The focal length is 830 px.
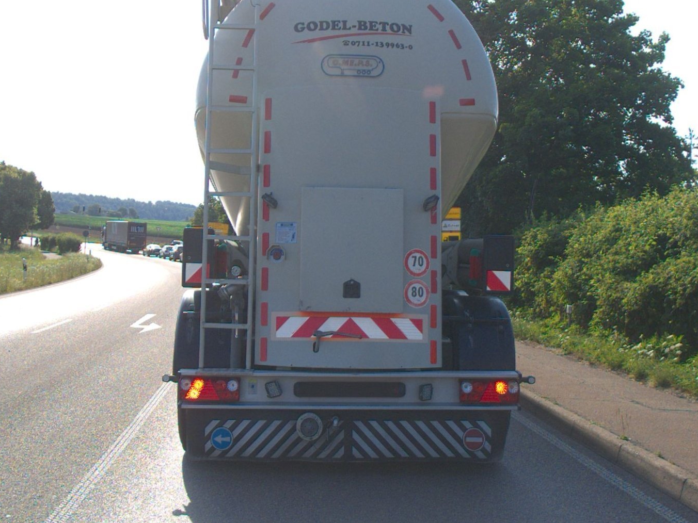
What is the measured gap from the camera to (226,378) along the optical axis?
5806 millimetres

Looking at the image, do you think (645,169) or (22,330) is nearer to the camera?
(22,330)

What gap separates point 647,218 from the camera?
559 inches

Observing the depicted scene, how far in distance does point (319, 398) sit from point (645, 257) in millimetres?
8915

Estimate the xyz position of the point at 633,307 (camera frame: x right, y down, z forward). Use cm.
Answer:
(404, 62, 1204)

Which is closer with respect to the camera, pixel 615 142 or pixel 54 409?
pixel 54 409

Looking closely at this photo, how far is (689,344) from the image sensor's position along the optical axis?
1104 cm

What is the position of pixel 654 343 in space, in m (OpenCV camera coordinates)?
(4.16, 1.07, 11.55)

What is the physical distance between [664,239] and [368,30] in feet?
28.2

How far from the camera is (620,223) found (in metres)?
14.9

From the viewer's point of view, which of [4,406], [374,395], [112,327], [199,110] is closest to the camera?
[374,395]

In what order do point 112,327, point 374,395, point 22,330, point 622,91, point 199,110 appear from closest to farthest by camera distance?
point 374,395
point 199,110
point 22,330
point 112,327
point 622,91

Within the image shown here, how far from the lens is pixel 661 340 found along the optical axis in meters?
11.4

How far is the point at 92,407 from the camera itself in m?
8.22

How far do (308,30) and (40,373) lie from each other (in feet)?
21.0

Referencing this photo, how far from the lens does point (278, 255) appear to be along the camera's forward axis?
5.96 m

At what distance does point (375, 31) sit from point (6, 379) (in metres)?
6.43

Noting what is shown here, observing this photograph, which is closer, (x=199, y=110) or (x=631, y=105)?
(x=199, y=110)

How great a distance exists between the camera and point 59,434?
6.99 metres

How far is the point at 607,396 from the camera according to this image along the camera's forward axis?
29.1 ft

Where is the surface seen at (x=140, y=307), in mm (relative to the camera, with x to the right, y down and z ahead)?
(-5908, 1235, 23424)

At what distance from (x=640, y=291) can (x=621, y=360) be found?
42.2 inches

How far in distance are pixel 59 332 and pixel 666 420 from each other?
449 inches
